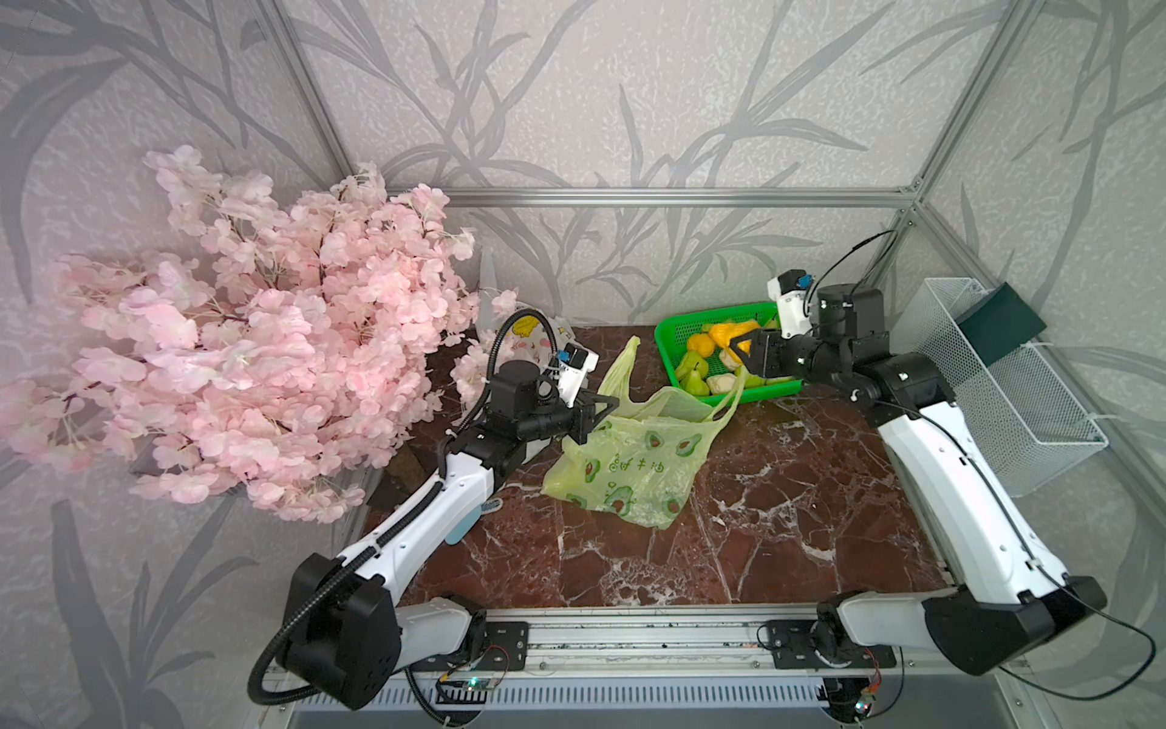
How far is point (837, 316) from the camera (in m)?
0.52
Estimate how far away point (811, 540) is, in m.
0.87
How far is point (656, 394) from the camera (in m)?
0.87
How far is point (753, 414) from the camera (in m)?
1.06
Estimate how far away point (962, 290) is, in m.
0.82
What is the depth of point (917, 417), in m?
0.45
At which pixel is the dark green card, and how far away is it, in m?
(995, 325), 0.744 m
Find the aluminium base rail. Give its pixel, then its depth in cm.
(716, 658), 73.9 cm
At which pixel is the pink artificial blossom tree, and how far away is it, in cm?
(279, 349), 42.3 cm
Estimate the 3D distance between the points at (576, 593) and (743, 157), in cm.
91.6
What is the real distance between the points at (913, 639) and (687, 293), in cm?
86.6
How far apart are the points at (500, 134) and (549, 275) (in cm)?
35.1
